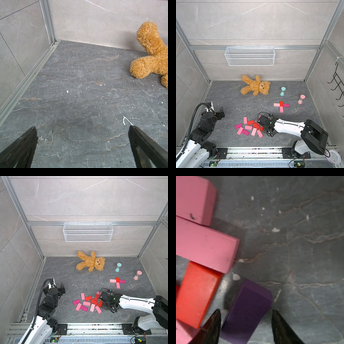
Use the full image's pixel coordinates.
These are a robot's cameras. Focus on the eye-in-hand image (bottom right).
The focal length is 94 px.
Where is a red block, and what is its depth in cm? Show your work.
Pixel: (196, 295)
Edge pixels: (180, 287), (211, 301)
Size in pixels = √((211 − 180)² + (301 − 287)²) = 34 px
True size ≈ 3.1 cm
Depth = focal length × true size ÷ size in pixels = 94 × 3.1 ÷ 34 = 8.6 cm
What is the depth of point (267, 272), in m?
0.091
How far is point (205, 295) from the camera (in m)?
0.085
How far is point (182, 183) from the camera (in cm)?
6.7
